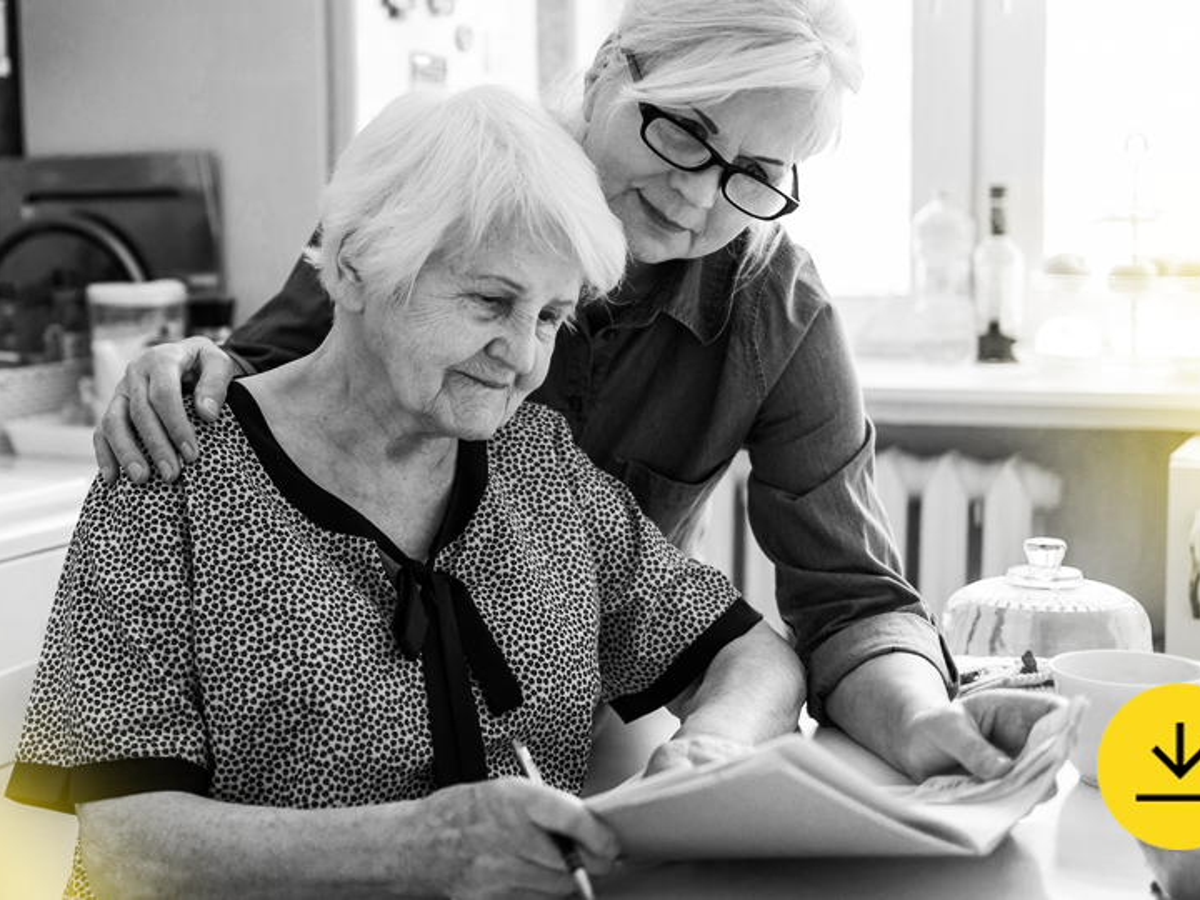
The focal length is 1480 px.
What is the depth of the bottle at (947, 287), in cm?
296.1
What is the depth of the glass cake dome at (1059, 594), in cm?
144.2
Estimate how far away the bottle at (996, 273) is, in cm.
295.3
